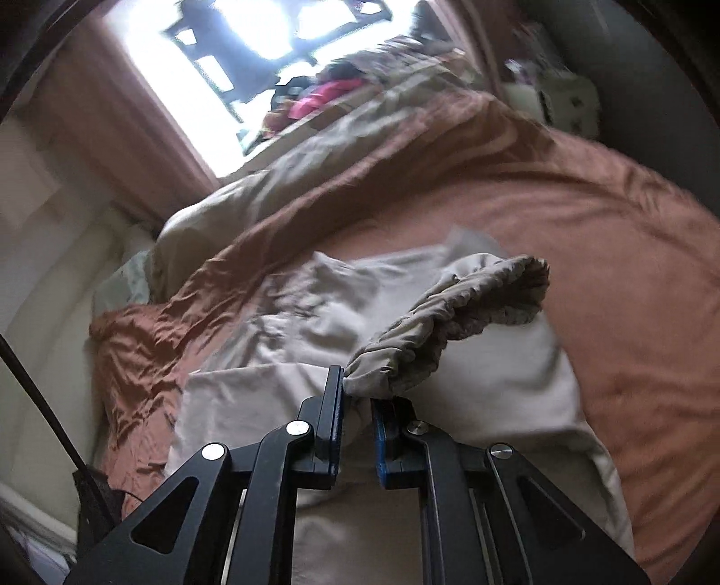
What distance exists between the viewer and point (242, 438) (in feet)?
1.126

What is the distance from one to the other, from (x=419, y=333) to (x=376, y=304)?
0.888 ft

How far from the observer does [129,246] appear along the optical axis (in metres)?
1.200

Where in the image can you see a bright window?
(252, 35)

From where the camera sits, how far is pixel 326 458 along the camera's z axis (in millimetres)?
71

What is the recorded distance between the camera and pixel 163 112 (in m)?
0.892

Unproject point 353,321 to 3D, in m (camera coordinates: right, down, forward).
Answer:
(-0.004, 0.016, 0.374)

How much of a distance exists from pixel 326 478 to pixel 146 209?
1774 millimetres

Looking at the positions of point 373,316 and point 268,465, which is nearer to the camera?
point 268,465

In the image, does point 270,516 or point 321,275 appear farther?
point 321,275

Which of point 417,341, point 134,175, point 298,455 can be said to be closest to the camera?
point 298,455

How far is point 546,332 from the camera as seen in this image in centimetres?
22.1

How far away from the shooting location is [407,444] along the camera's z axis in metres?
0.078

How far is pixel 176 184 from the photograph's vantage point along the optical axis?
3.885ft

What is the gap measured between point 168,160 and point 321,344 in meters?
1.408

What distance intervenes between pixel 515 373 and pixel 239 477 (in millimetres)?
217

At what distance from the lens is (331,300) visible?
0.422 meters

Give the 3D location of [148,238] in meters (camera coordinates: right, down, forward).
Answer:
(-1.148, -0.389, 1.240)
